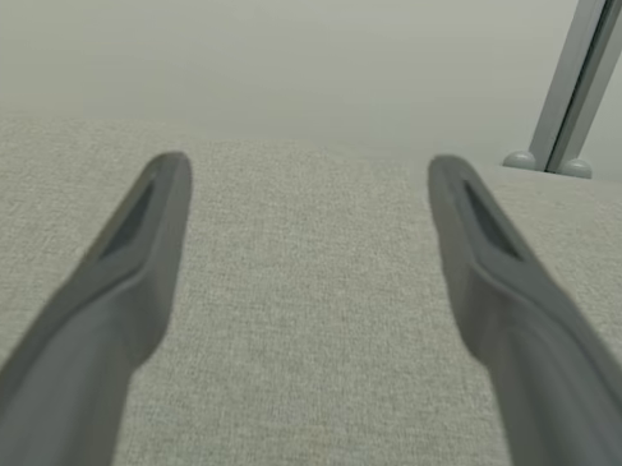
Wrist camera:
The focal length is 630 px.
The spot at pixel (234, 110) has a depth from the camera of 77.0 cm.
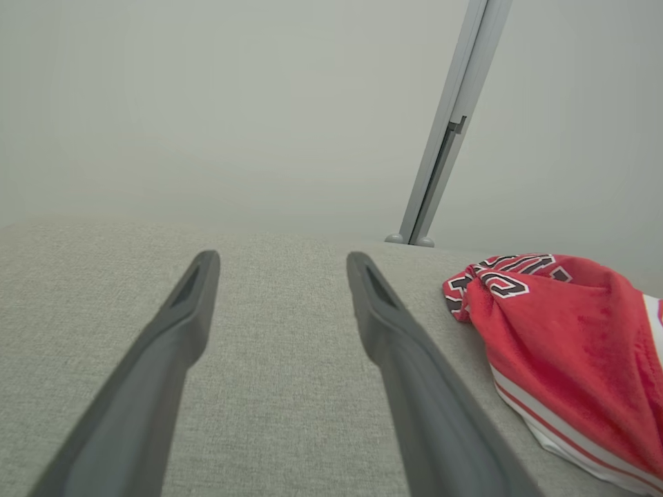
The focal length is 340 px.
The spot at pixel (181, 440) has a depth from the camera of 18.4 cm.
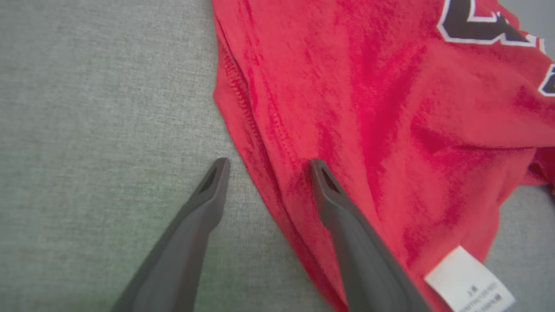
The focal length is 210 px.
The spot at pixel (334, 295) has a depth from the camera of 9.6 cm.
